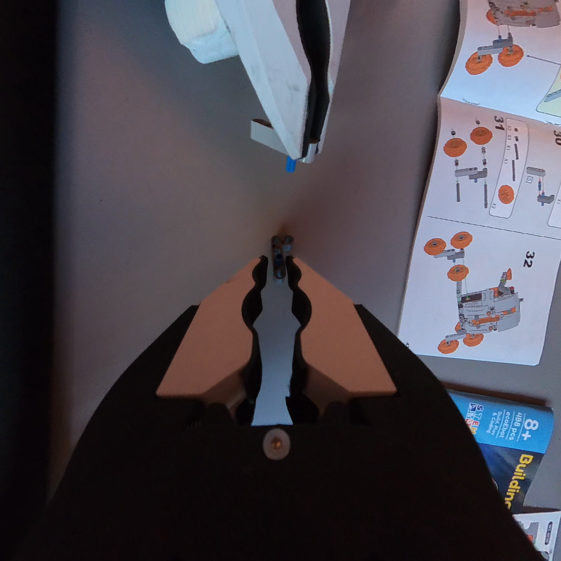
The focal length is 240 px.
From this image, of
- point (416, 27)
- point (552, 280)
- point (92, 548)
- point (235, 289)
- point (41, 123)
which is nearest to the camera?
point (92, 548)

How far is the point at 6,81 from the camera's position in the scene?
0.12 metres

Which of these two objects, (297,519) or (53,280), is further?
(53,280)

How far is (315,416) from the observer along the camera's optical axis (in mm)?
171

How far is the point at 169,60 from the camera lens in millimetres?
146

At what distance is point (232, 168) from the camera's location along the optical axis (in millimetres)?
155

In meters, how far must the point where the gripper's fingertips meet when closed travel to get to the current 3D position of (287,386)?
0.09

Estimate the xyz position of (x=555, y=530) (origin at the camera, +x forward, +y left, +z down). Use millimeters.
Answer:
(205, -240, 218)

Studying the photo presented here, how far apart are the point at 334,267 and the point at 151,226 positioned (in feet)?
0.41

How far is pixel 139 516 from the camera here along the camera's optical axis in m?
0.04

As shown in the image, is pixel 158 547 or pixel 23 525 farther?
pixel 23 525

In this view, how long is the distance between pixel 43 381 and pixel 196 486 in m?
0.17

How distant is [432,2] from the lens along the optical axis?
0.16m

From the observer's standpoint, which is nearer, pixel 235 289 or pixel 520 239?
pixel 235 289

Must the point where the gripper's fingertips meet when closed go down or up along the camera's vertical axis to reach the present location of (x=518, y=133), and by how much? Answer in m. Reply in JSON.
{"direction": "up", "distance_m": 0.093}

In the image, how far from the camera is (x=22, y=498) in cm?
13.9

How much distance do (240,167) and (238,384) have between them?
0.449ft

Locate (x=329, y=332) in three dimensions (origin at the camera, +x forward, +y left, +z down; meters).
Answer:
(0.083, -0.017, 0.018)

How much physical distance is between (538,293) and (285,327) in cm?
20.3

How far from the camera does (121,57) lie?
0.14 meters

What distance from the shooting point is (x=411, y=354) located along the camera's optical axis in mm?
75

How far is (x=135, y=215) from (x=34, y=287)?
0.07 m

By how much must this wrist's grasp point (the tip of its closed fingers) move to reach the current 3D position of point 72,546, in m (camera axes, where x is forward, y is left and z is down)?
(-0.115, 0.032, 0.056)

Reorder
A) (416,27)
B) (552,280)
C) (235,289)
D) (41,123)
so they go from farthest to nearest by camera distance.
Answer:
(552,280) > (416,27) > (41,123) > (235,289)

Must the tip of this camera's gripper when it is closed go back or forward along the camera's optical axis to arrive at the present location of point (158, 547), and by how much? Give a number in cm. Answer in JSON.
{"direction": "back", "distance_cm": 11.5}

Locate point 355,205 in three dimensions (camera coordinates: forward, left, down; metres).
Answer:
(0.166, -0.053, -0.053)

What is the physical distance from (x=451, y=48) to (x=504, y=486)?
0.34m
